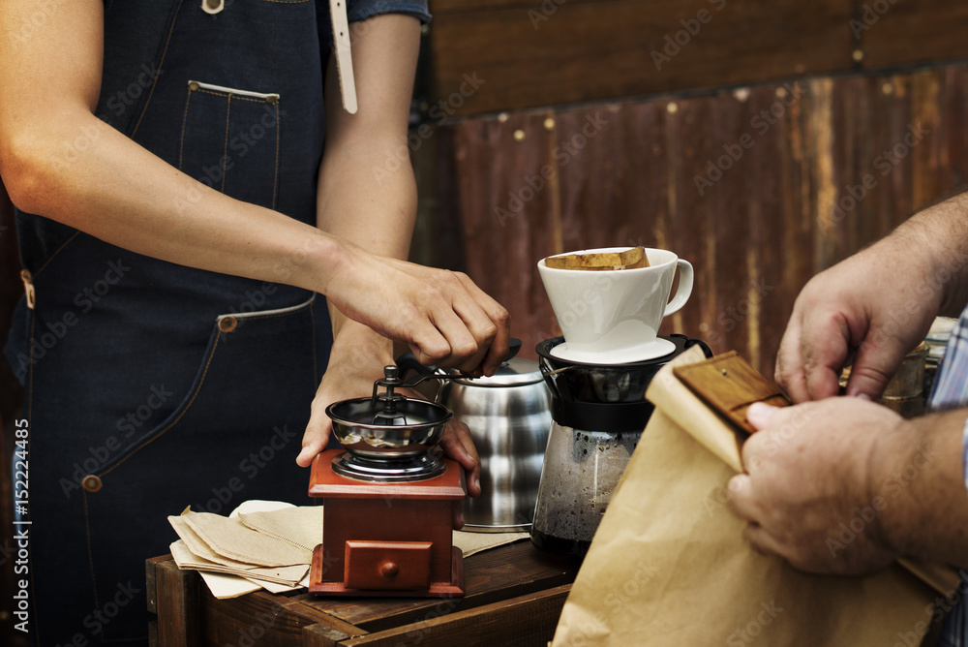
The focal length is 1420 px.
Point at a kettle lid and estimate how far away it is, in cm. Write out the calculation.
Position in the image: (508, 375)
Opposite edges: (454, 381), (540, 369)
Size in the image = sqrt((540 - 454)^2 + (381 - 369)^2) = 87 px
Physical size: about 8.7 cm
Distance from the camera = focal length * physical size / size in the image = 1420 * 8.7 / 87 = 142.0 cm
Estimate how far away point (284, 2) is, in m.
1.642
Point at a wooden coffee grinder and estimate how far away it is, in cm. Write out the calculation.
Position in the image: (386, 500)
Opposite edges: (386, 595), (388, 366)
Size in the image = sqrt((388 - 386)^2 + (595 - 366)^2) = 229 px
Physical size: about 19.7 cm
Distance from the camera = focal length * physical size / size in the image = 1420 * 19.7 / 229 = 122.2 cm
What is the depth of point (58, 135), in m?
1.372
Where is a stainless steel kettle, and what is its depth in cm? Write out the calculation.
Position in the image: (501, 439)
Opposite edges: (511, 530), (513, 340)
Size in the image = sqrt((513 - 511)^2 + (530 - 340)^2) = 190 px
Physical size: about 18.7 cm
Distance from the camera = focal length * physical size / size in the image = 1420 * 18.7 / 190 = 139.8 cm
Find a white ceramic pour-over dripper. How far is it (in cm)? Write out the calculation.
Position in the image: (616, 307)
Opposite edges: (559, 323), (691, 288)
Size in the image = sqrt((691 - 559)^2 + (323 - 288)^2) = 137 px
Physical size: about 12.1 cm
Distance from the camera = focal length * physical size / size in the image = 1420 * 12.1 / 137 = 125.4 cm
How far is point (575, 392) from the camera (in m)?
1.265
